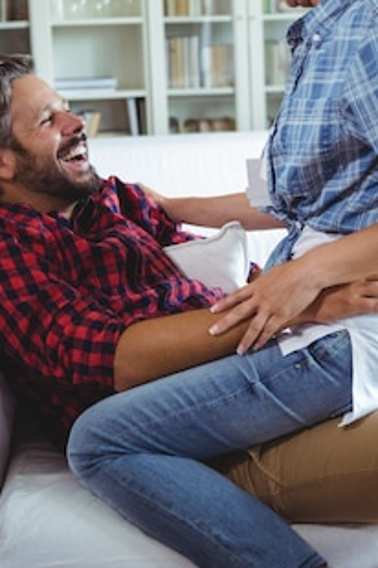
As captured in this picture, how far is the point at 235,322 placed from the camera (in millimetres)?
1607

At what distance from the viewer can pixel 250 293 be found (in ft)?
5.25

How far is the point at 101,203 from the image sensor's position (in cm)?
199

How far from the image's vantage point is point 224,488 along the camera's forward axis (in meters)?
1.59

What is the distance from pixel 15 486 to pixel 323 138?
65cm

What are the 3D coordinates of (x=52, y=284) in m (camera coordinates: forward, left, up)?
(1.76, 0.19, 0.00)

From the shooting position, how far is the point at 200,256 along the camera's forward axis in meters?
1.97

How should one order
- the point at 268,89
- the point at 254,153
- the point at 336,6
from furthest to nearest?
the point at 268,89, the point at 254,153, the point at 336,6

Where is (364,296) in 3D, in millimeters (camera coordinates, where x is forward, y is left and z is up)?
(1535, -221, -16)

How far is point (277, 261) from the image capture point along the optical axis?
1.71m

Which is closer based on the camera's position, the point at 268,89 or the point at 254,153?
the point at 254,153

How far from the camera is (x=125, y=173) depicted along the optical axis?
3521 millimetres

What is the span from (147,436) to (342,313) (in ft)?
0.99

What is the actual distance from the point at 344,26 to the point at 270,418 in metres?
0.51

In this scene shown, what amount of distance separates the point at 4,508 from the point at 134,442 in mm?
220

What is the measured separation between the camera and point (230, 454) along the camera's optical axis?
5.52 ft

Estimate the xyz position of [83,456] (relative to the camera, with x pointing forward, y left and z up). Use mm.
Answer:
(1629, 138, -227)

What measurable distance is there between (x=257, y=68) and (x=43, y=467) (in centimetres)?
341

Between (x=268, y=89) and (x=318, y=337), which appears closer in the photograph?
(x=318, y=337)

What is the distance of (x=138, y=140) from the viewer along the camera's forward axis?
12.4 feet

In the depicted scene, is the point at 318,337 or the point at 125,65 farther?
the point at 125,65

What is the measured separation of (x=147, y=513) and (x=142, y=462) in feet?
0.22

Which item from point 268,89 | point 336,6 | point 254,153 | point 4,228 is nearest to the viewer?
point 336,6
